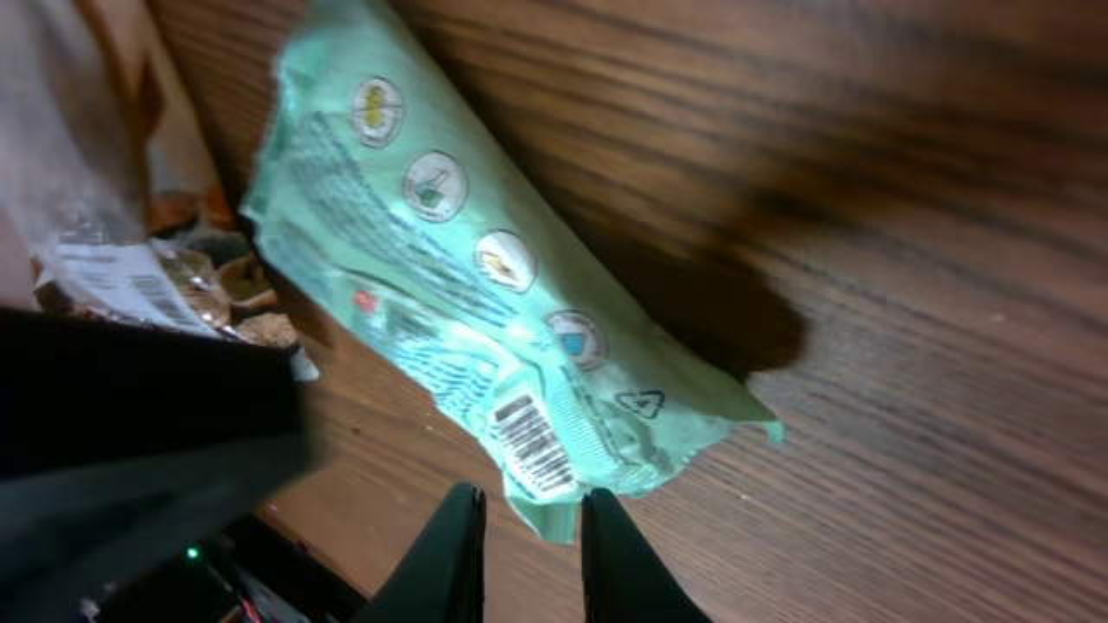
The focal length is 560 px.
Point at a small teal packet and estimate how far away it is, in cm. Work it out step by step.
Position in the image: (409, 231)
Edge pixels: (277, 79), (659, 485)
Apparent size = √((659 − 277)² + (485 − 79)²) = 557 px
Physical size ≈ 11.9 cm
Distance from the camera = focal length × physical size ÷ apparent size = 560 × 11.9 ÷ 557 = 12.0 cm
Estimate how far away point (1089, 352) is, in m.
0.088
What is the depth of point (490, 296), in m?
0.112
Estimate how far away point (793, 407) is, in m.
0.121
